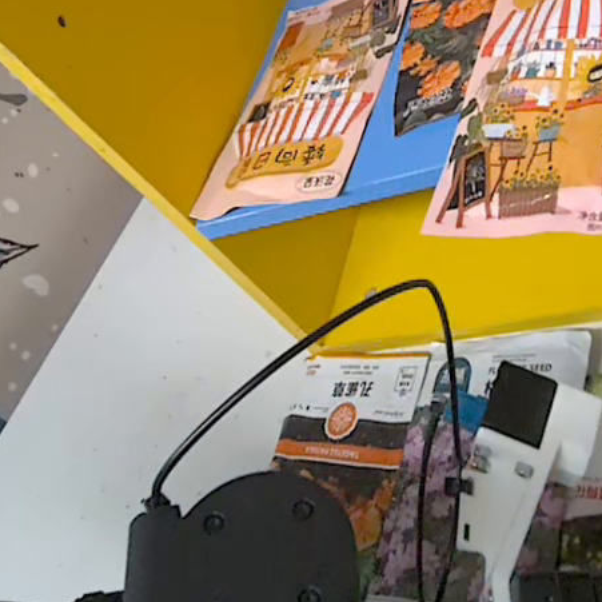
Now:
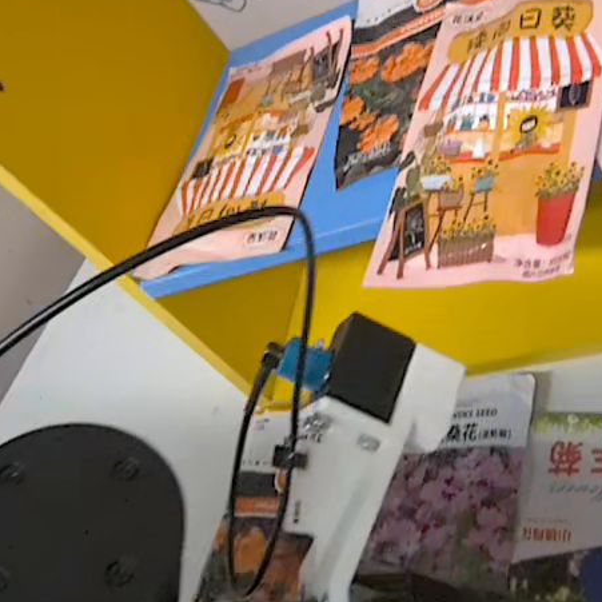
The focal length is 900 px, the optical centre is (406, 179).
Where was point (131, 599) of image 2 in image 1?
moved
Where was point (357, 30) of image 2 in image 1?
out of view
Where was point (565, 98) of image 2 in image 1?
out of view
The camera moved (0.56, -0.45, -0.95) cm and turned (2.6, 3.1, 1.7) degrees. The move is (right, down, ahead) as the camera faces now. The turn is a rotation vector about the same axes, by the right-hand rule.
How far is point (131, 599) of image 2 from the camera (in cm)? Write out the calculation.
Match in image 1: it moved, so can't triangulate
Estimated depth: about 20.7 cm
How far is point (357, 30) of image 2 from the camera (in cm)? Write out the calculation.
Match in image 1: out of view, so can't triangulate
Estimated depth: about 57.8 cm
